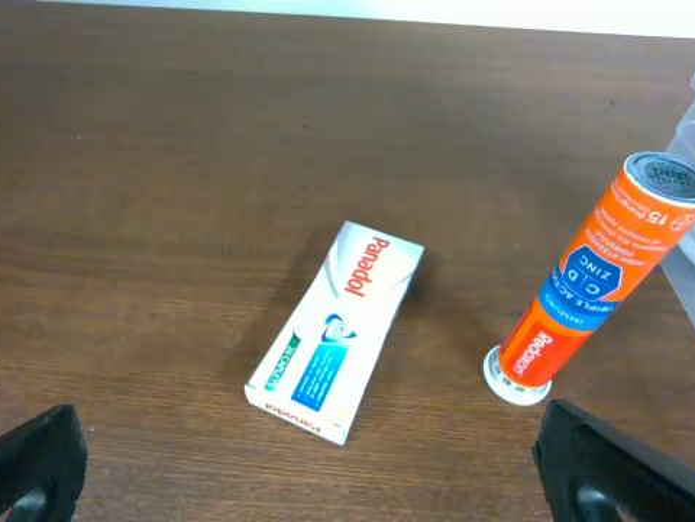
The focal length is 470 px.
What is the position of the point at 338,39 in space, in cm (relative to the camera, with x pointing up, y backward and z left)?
(24.5, -52.0, 1.1)

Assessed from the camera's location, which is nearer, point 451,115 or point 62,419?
point 62,419

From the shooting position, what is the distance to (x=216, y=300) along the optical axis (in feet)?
0.900

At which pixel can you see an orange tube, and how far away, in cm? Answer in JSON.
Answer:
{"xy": [590, 276], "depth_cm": 18.0}

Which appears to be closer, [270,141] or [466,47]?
[270,141]

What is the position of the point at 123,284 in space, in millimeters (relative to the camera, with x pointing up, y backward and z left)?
(-15, -277, 136)

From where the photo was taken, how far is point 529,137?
0.416m

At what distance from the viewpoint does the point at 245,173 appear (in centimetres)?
35.5

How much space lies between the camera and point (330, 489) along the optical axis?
0.212 m

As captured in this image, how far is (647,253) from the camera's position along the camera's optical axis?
16.3 centimetres

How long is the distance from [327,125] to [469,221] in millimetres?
152

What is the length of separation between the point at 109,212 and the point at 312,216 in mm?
141

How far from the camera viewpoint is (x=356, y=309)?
0.242 m

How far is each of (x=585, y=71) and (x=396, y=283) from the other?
15.61 inches

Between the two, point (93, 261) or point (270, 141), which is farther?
point (270, 141)

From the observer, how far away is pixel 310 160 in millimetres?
372

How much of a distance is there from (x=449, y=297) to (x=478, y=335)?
0.095 feet

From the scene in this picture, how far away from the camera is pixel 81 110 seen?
39.6 centimetres

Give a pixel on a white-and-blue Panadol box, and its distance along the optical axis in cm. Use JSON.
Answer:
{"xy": [338, 332], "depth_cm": 23.2}
